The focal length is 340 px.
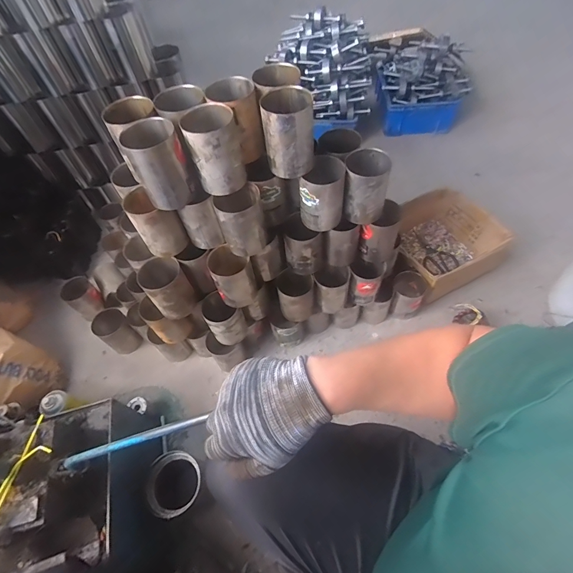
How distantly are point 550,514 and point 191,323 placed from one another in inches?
32.62

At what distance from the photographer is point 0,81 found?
3.136 ft

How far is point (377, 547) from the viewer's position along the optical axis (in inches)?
16.76

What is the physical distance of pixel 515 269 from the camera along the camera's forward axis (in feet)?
3.581

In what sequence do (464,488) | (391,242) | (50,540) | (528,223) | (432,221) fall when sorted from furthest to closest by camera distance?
(528,223) > (432,221) > (391,242) > (50,540) > (464,488)

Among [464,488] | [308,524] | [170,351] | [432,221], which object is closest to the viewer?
[464,488]

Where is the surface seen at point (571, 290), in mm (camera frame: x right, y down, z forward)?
(733, 10, 879)

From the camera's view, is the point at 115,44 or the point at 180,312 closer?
the point at 180,312

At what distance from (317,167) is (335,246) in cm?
17.9

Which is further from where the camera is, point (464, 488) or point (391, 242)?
point (391, 242)

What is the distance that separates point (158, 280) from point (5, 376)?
502 millimetres

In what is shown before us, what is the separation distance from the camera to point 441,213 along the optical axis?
1187 mm

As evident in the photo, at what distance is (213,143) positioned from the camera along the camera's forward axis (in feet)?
1.864

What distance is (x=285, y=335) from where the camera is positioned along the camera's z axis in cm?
92.9

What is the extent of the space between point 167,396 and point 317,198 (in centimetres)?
68.5

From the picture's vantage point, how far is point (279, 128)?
1.925 ft

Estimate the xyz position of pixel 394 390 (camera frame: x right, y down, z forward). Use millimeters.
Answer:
(113, 109, 359)

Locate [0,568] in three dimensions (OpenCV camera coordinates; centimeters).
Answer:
(-42.5, 41.9, 50.9)

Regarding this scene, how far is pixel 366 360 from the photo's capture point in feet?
1.212

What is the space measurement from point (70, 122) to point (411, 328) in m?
1.242

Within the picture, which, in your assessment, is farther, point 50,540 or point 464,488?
point 50,540

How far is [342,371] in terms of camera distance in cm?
34.8

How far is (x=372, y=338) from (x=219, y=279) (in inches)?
20.59
